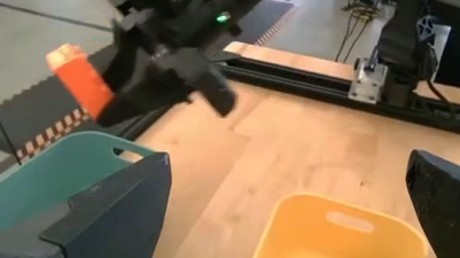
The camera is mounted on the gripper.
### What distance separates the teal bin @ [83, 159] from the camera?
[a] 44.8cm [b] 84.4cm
[a] 44.8cm

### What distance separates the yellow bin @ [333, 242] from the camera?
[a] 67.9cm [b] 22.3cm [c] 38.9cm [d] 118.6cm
[c] 38.9cm

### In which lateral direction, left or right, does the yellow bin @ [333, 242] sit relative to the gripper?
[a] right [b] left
[a] right

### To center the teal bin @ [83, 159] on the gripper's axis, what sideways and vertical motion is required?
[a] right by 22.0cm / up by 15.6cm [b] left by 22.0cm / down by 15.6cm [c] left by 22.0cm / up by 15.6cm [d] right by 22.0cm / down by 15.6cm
[b] left by 22.0cm / down by 15.6cm

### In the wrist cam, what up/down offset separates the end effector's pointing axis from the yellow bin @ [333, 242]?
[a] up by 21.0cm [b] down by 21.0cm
[b] down by 21.0cm

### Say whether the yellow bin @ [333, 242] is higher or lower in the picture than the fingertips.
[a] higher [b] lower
[b] lower

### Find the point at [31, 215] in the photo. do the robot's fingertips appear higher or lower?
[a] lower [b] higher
[b] higher

